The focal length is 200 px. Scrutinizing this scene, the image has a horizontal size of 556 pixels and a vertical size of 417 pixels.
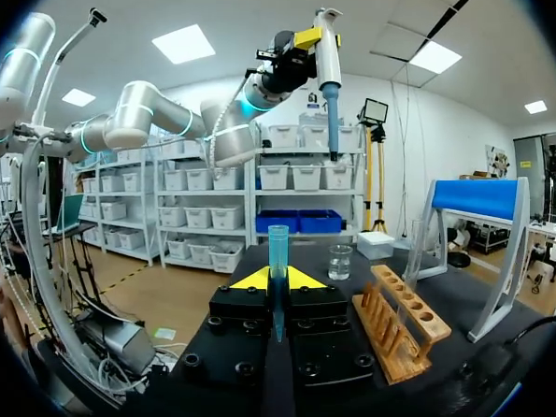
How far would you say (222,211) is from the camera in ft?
6.509

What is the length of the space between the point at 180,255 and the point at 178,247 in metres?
0.112

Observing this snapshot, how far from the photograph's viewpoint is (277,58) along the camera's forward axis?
24.3cm

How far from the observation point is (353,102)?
226.9 centimetres

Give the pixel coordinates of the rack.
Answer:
(432, 327)

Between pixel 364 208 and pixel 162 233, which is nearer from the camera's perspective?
pixel 364 208

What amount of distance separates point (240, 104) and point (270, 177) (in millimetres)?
1478

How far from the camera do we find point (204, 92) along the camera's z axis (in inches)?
93.62

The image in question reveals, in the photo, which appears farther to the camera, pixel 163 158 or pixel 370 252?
pixel 163 158

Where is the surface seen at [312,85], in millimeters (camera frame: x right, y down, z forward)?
(471, -1662, 2279)

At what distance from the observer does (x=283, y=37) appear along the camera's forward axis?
0.245 metres

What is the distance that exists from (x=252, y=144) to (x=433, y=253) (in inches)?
114.49

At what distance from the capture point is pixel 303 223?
1.873 meters

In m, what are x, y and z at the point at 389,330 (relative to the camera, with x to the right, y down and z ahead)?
(0.158, 0.178, 0.210)

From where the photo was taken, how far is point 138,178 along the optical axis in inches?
81.16

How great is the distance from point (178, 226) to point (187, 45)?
82.89 inches

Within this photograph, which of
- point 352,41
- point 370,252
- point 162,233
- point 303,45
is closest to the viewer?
point 303,45

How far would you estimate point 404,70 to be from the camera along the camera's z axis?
181.5 centimetres
